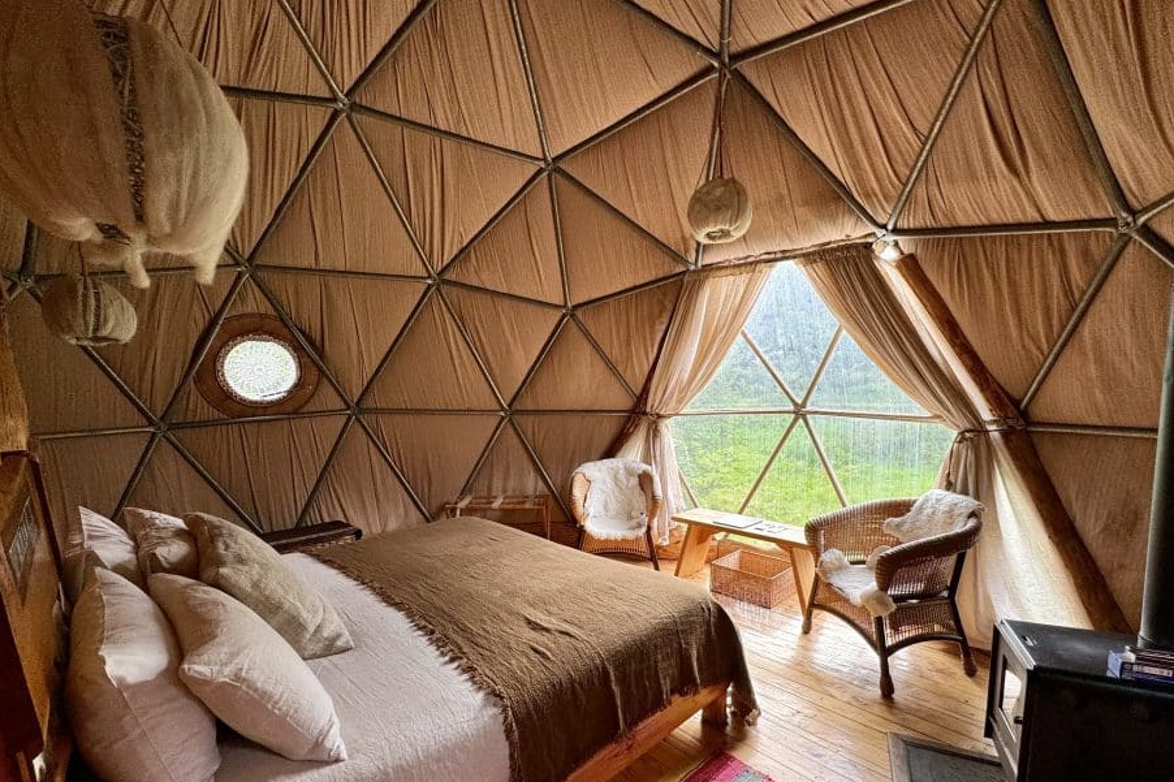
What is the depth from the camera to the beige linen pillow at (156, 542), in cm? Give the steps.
Edge pixels: (123, 510), (197, 577)
True size across the line of sight ≈ 41.1 cm
Size in pixels = √((197 − 123)² + (577 − 510)²) = 100 px
Focal length ≈ 550 px
Depth = focal length × true size / size in pixels = 550 × 41.1 / 100 = 226.1 cm
